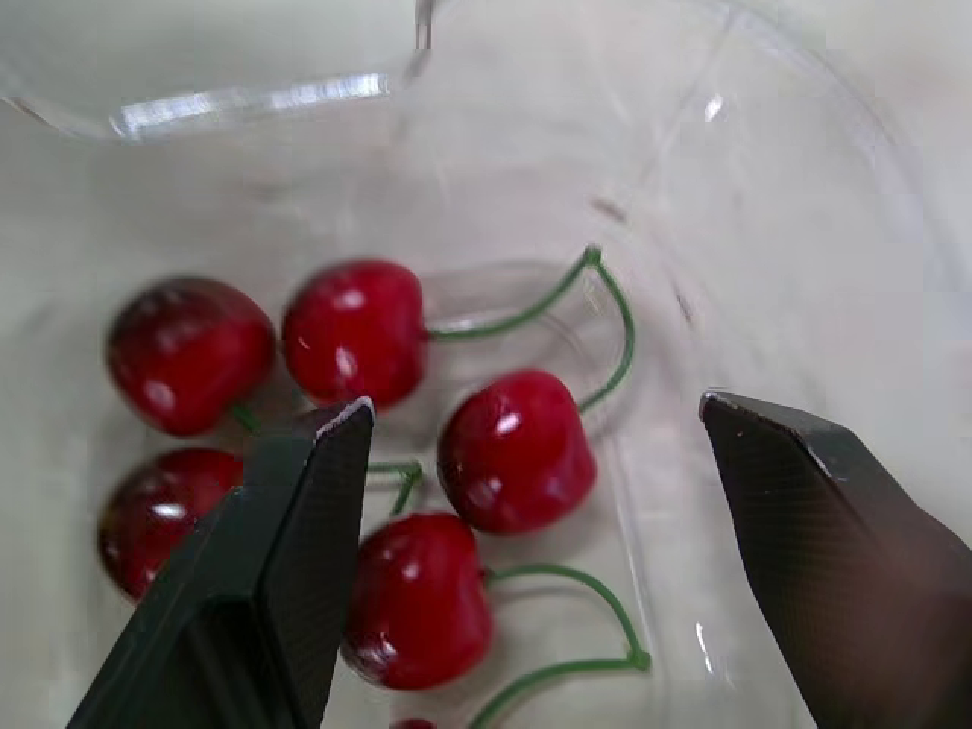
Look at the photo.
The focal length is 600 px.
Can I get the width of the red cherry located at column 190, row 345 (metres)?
0.031 metres.
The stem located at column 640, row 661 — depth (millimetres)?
123 millimetres.
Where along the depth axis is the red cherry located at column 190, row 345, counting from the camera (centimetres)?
11.5 centimetres.
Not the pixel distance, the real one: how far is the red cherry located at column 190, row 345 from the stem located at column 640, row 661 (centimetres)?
11.1 centimetres.
